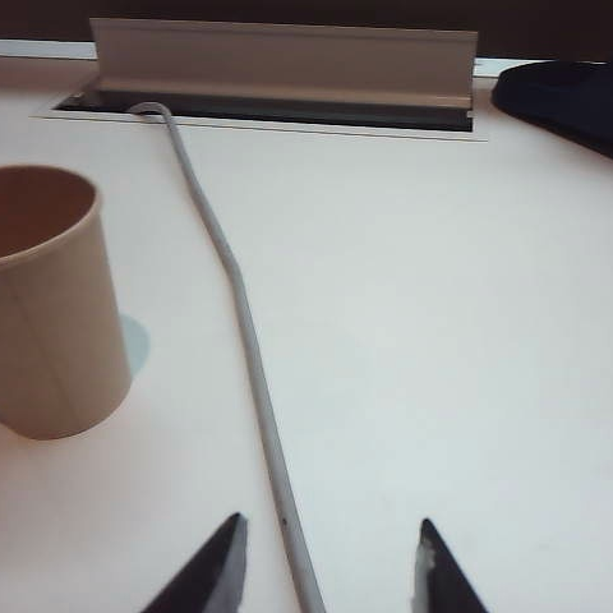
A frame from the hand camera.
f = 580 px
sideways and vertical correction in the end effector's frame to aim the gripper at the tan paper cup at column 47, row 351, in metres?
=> It's 0.115 metres left and 0.044 metres down.
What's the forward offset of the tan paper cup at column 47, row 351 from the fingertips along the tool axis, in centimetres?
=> 10.7 centimetres along the approach axis.
